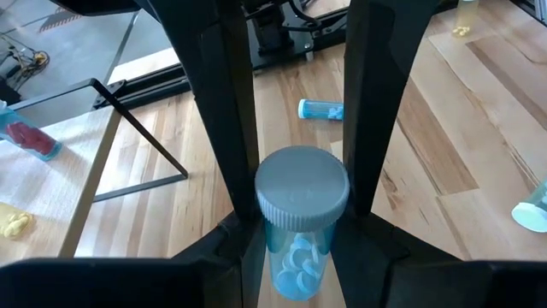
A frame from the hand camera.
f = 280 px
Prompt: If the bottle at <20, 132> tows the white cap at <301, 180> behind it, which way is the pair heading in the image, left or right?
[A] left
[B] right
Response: [A]

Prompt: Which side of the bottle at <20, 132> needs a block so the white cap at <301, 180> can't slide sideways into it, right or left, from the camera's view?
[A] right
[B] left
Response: [A]

